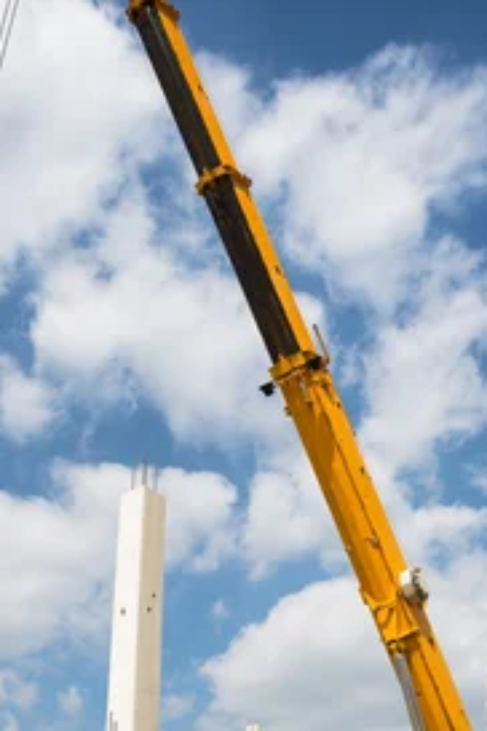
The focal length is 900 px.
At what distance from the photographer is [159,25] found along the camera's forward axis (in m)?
13.5

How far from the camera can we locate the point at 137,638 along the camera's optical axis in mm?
10666

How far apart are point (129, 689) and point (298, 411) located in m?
4.04

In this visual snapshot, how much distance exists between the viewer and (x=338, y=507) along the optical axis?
1105cm

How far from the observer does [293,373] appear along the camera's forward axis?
1156 centimetres

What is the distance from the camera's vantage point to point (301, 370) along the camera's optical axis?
1151cm

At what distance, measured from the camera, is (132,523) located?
11.6 metres

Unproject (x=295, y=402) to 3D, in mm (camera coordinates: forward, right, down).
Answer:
(11509, 660, 518)

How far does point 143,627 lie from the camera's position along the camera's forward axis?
1081cm

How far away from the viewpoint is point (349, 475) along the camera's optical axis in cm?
1108

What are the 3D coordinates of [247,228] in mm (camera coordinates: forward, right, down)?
(12156, 49, -1684)

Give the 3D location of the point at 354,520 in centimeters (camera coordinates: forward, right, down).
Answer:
(1087, 136, 192)

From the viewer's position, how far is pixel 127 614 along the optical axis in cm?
1091
